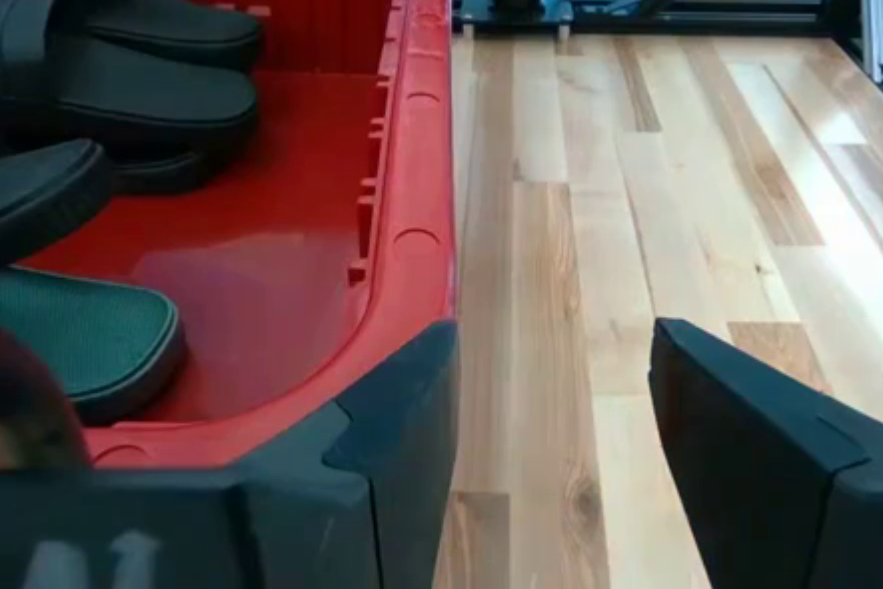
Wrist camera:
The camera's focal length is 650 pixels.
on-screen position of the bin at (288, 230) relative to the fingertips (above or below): above
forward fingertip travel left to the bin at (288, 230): 33.1 cm
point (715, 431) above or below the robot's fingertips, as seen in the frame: below
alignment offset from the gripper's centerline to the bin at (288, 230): left by 16.0 cm, down by 9.6 cm
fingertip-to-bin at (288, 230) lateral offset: left by 16.0 cm
